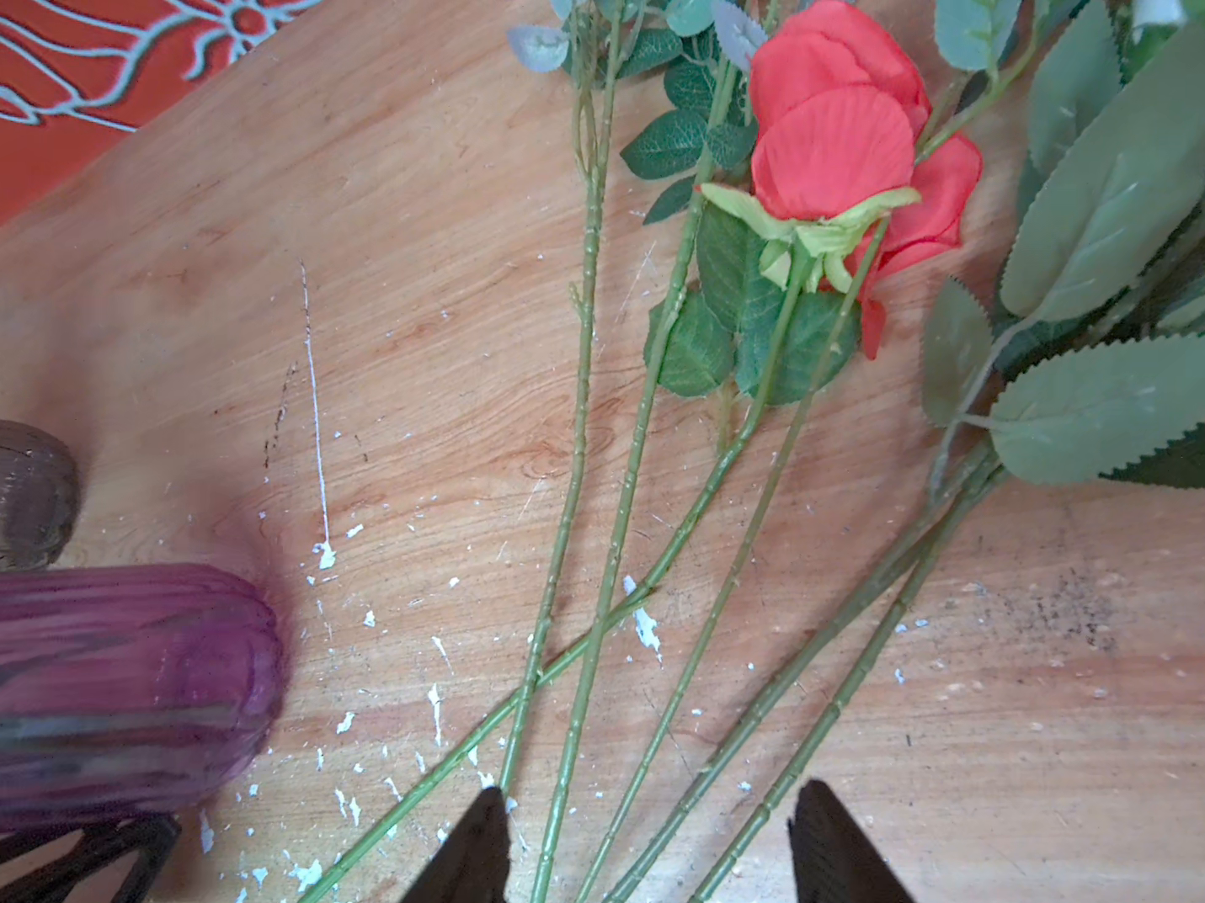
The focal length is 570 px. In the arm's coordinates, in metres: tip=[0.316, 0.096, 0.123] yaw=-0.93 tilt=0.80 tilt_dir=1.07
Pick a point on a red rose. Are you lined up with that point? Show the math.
Red rose: pixel (839, 89)
Spot straight below the gripper: (776, 721)
Gap right in the picture ≈ 0.040 m
Gap up in the picture ≈ 0.176 m
Picture right, in the arm's axes = (cos(yaw), sin(yaw)) = (cos(-0.93), sin(-0.93)) = (0.598, -0.802)
Picture up, in the arm's axes = (-sin(yaw), cos(yaw)) = (0.802, 0.598)
Move = gap right × picture right + gap up × picture up = 0.040 × (0.598, -0.802) + 0.176 × (0.802, 0.598) = (0.165, 0.073) m
New position = tip + move = (0.316, 0.096) + (0.165, 0.073) = (0.481, 0.169) m
Distance to move = √(0.165² + 0.073²) = 0.180 m
Lined up (within 0.02 m)? 0.180 ≥ 0.02, so no
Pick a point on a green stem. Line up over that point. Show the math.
Green stem: pixel (839, 703)
Spot straight below the gripper: (776, 721)
Gap right in the picture ≈ 0.022 m
Gap up in the picture ≈ 0.007 m
Picture right, in the arm's axes = (cos(yaw), sin(yaw)) = (cos(-0.93), sin(-0.93)) = (0.598, -0.802)
Picture up, in the arm's axes = (-sin(yaw), cos(yaw)) = (0.802, 0.598)
Move = gap right × picture right + gap up × picture up = 0.022 × (0.598, -0.802) + 0.007 × (0.802, 0.598) = (0.019, -0.013) m
New position = tip + move = (0.316, 0.096) + (0.019, -0.013) = (0.335, 0.083) m
Distance to move = √(0.019² + (-0.013)²) = 0.023 m
Lined up before the move (within 0.02 m)? 0.023 ≥ 0.02, so no
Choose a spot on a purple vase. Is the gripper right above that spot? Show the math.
Purple vase: pixel (70, 696)
Spot straight below the gripper: (776, 721)
Gap right in the picture ≈ -0.258 m
Gap up in the picture ≈ 0.007 m
Picture right, in the arm's axes = (cos(yaw), sin(yaw)) = (cos(-0.93), sin(-0.93)) = (0.598, -0.802)
Picture up, in the arm's axes = (-sin(yaw), cos(yaw)) = (0.802, 0.598)
Move = gap right × picture right + gap up × picture up = -0.258 × (0.598, -0.802) + 0.007 × (0.802, 0.598) = (-0.149, 0.211) m
New position = tip + move = (0.316, 0.096) + (-0.149, 0.211) = (0.167, 0.307) m
Distance to move = √((-0.149)² + 0.211²) = 0.258 m
Lined up (within 0.02 m)? 0.258 ≥ 0.02, so no
